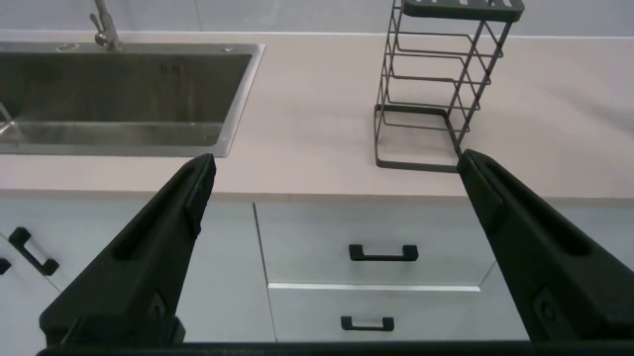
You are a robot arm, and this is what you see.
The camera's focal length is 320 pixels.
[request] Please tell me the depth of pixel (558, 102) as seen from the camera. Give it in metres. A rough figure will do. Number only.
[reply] 0.60
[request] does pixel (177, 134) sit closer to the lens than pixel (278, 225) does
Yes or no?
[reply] No
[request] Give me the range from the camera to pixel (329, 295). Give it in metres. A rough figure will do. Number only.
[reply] 0.58
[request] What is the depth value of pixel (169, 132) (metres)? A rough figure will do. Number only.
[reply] 0.79
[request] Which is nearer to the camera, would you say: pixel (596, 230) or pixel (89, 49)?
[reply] pixel (596, 230)
